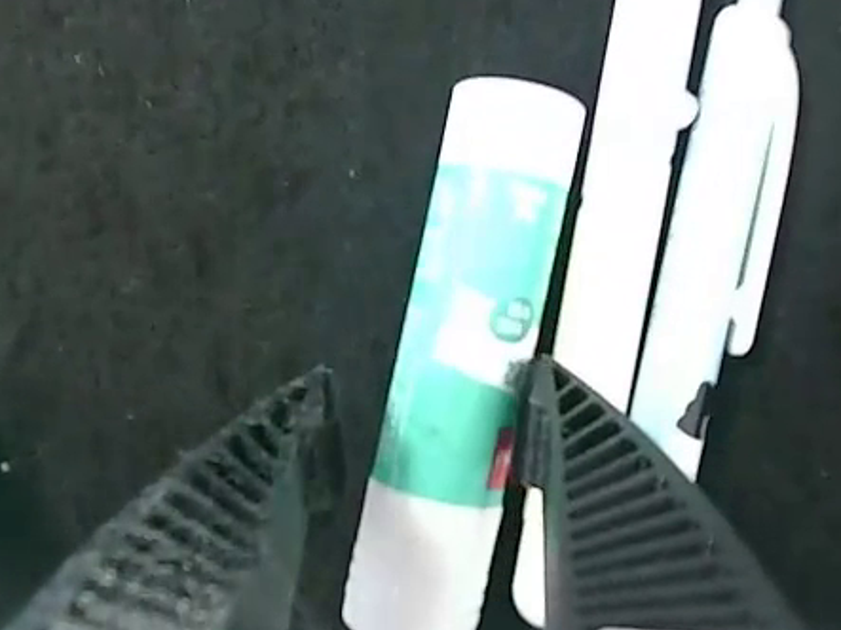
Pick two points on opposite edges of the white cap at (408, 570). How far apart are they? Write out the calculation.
Physical size ≈ 2.1 cm
Endpoints: (351, 559), (485, 587)
Apparent size = sqrt((485 - 351)^2 + (587 - 559)^2) = 137 px
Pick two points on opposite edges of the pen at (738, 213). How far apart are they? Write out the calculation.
Physical size ≈ 1.5 cm
Endpoints: (676, 200), (776, 221)
Apparent size = sqrt((776 - 676)^2 + (221 - 200)^2) = 102 px
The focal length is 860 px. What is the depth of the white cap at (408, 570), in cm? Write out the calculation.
Distance from the camera = focal length * physical size / apparent size = 860 * 2.1 / 137 = 13.2 cm
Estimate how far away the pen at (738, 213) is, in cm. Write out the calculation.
Distance from the camera = focal length * physical size / apparent size = 860 * 1.5 / 102 = 12.6 cm
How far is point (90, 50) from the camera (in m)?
0.153
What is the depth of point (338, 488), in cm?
12.7
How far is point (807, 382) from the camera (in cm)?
13.1
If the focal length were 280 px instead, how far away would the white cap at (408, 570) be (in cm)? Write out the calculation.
Distance from the camera = focal length * physical size / apparent size = 280 * 2.1 / 137 = 4.3 cm
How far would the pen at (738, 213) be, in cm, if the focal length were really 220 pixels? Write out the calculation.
Distance from the camera = focal length * physical size / apparent size = 220 * 1.5 / 102 = 3.2 cm
